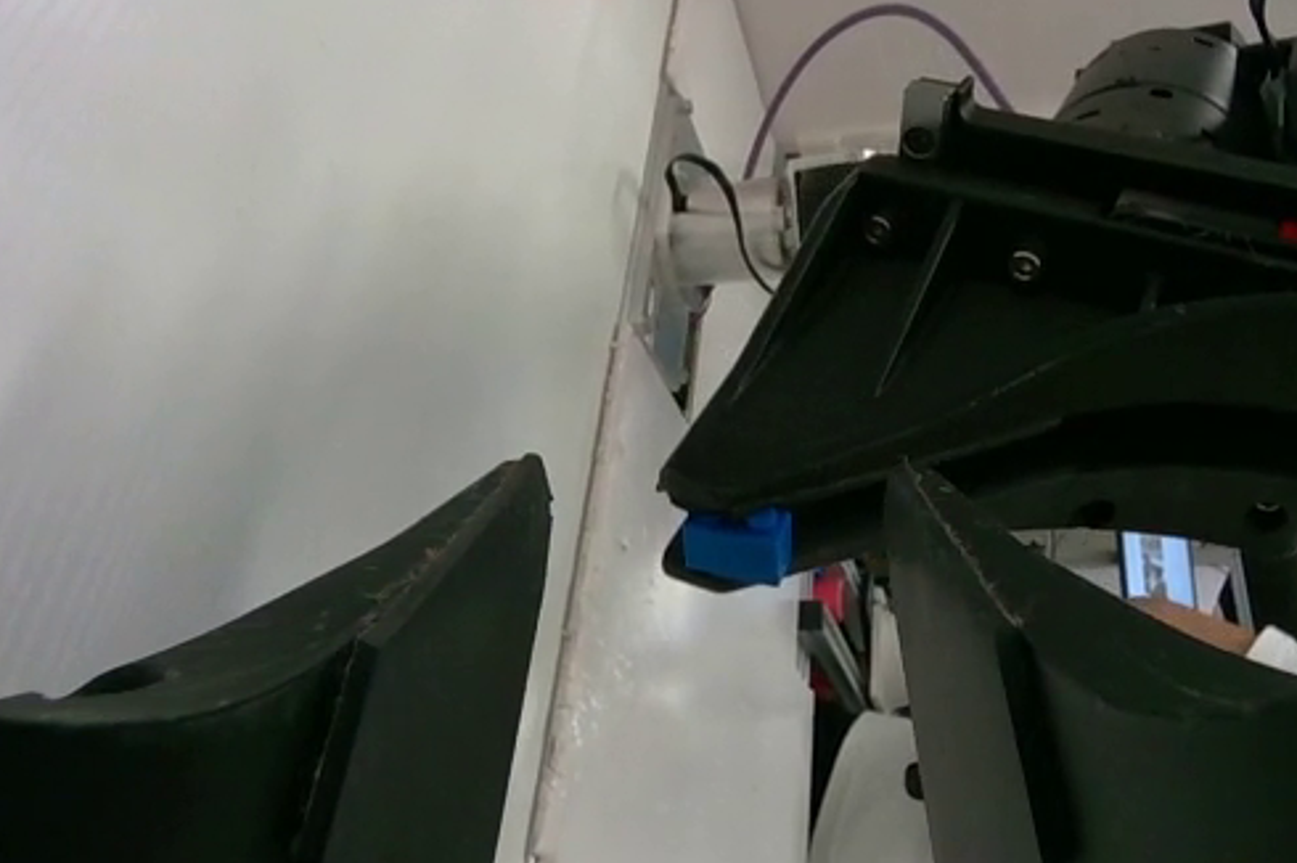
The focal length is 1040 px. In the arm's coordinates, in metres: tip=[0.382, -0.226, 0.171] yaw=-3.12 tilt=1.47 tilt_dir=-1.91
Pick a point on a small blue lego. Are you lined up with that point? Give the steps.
Small blue lego: pixel (734, 551)
Where the gripper would land if lowered straight down: left of the picture
Gap right in the picture ≈ 0.019 m
Gap up in the picture ≈ -0.006 m
Picture right, in the arm's axes = (cos(yaw), sin(yaw)) = (cos(-3.12), sin(-3.12)) = (-1.000, -0.022)
Picture up, in the arm's axes = (-sin(yaw), cos(yaw)) = (0.022, -1.000)
Move = gap right × picture right + gap up × picture up = 0.019 × (-1.000, -0.022) + (-0.006) × (0.022, -1.000) = (-0.019, 0.006) m
Goal = tip + move = (0.382, -0.226) + (-0.019, 0.006) = (0.363, -0.220) m
Length of the move = √((-0.019)² + 0.006²) = 0.01992 m
Lined up (within 0.02 m)? 0.01992 < 0.02, so yes
